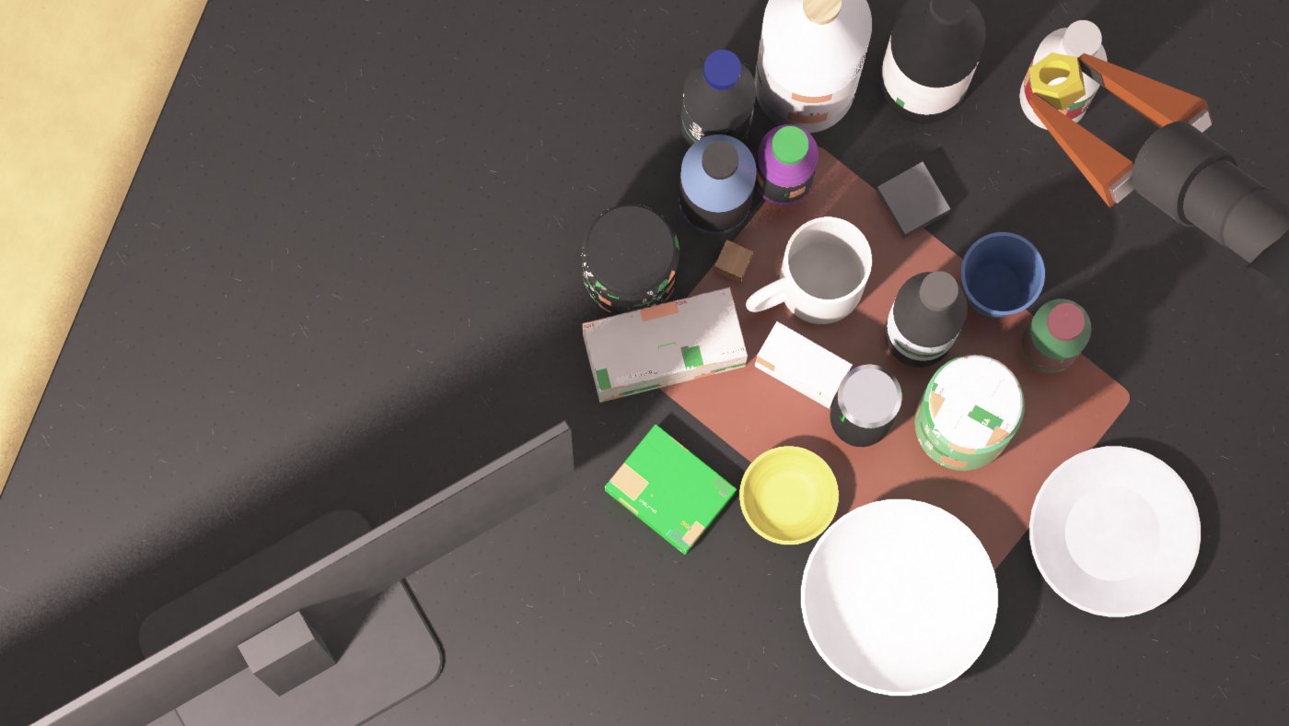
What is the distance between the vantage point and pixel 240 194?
370.7cm

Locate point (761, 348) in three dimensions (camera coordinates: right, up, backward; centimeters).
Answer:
(9.9, 1.2, -362.5)

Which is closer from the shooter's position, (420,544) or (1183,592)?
(420,544)

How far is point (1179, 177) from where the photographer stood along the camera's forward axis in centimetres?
324.4

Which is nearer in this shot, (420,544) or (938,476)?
(420,544)

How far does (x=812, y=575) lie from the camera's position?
3.62 meters

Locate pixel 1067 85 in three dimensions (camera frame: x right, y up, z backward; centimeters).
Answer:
(32.9, 21.6, -335.7)

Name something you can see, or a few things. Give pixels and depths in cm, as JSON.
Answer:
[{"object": "bottle", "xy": [785, 165], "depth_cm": 358.3}]

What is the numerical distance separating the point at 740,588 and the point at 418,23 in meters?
0.56

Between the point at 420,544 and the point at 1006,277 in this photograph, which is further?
the point at 1006,277

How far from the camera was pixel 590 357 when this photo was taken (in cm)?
363.0

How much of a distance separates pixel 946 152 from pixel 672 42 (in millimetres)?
255

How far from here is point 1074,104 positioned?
361.3 cm

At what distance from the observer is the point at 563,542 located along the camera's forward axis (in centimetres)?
366.7

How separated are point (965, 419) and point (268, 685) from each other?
60.9cm

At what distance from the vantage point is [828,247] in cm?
369.9

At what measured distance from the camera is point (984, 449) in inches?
139.89

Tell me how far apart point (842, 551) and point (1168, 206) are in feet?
1.73
